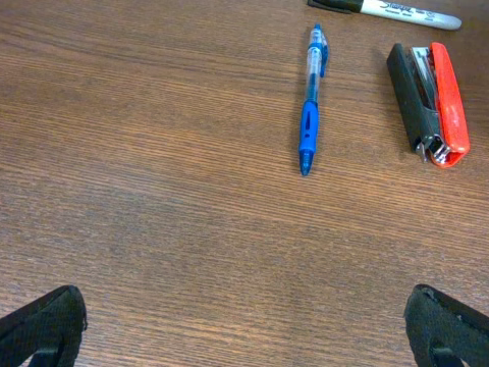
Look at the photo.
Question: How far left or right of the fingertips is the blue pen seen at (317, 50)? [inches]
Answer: 2.1 in to the right

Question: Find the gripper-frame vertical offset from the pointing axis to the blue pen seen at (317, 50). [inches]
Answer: 2.1 in up

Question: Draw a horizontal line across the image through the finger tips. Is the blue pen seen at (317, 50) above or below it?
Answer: above

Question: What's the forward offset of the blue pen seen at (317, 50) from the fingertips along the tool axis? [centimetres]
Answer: approx. 20.5 cm

